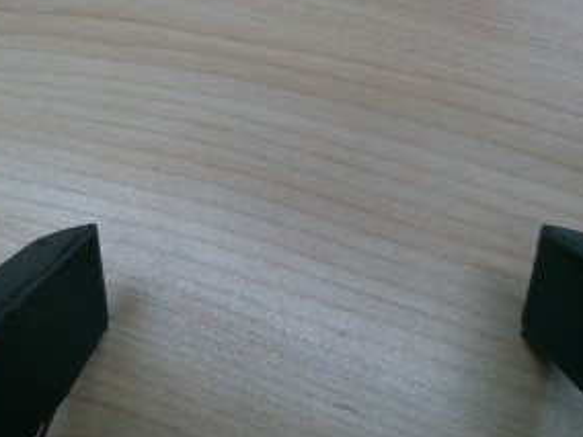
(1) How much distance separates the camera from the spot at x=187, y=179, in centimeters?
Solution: 11.5 centimeters.
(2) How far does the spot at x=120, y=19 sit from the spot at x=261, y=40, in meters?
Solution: 0.046 meters.
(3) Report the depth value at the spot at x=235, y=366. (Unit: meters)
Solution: 0.096 meters.
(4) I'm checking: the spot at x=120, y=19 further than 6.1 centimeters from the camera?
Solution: Yes.
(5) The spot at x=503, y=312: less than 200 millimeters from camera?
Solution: Yes.
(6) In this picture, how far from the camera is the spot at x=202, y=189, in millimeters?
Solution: 113 millimeters.
